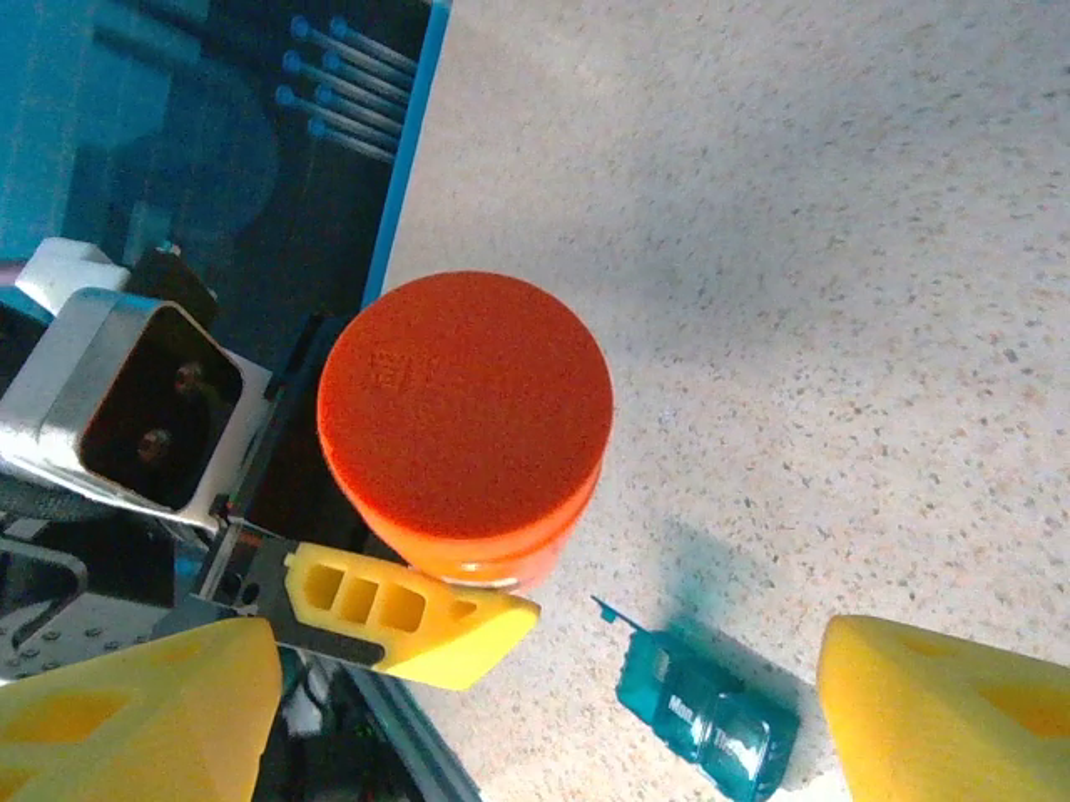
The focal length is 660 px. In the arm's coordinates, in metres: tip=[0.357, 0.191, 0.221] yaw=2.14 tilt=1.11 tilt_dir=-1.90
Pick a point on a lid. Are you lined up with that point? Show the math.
Lid: at (465, 411)
Where the gripper would land if lowered vertically: (1037, 627)
Offset right in the image ≈ -0.008 m
Offset up in the image ≈ 0.036 m
Image right, in the arm's axes = (cos(yaw), sin(yaw)) = (cos(2.14), sin(2.14)) = (-0.539, 0.842)
Image up, in the arm's axes = (-sin(yaw), cos(yaw)) = (-0.842, -0.539)
Move = offset right × image right + offset up × image up = -0.008 × (-0.539, 0.842) + 0.036 × (-0.842, -0.539) = (-0.026, -0.026) m
Target = tip + move = (0.357, 0.191) + (-0.026, -0.026) = (0.331, 0.165) m
Length of the move = √((-0.026)² + (-0.026)²) = 0.037 m
Lined up (within 0.02 m)? 0.037 ≥ 0.02, so no
